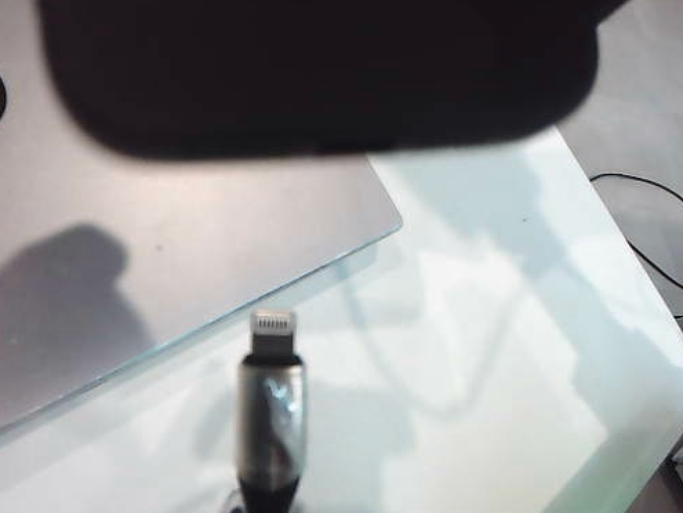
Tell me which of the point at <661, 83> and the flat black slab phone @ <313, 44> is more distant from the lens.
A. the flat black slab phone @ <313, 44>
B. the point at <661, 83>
B
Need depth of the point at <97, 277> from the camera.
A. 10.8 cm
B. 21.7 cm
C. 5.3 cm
B
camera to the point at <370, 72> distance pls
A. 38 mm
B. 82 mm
B
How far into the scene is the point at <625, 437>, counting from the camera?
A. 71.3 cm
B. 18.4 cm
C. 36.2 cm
C
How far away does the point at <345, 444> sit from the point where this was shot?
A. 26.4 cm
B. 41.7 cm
A
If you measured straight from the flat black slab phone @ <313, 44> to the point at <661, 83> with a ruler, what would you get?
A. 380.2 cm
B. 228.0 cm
B
